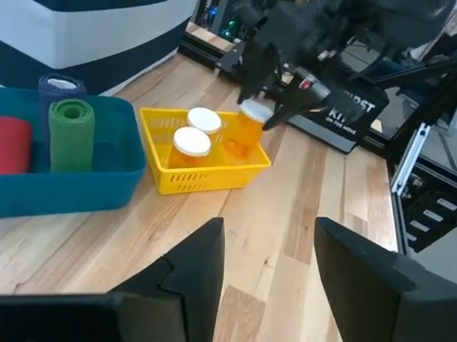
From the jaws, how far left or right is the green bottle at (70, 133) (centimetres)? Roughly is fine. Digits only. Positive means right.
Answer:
-17
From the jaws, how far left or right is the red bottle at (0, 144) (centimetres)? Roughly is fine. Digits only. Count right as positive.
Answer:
-25
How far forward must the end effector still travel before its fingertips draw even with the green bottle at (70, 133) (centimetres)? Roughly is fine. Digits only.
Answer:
17
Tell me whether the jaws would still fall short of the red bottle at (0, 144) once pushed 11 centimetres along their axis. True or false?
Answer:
true
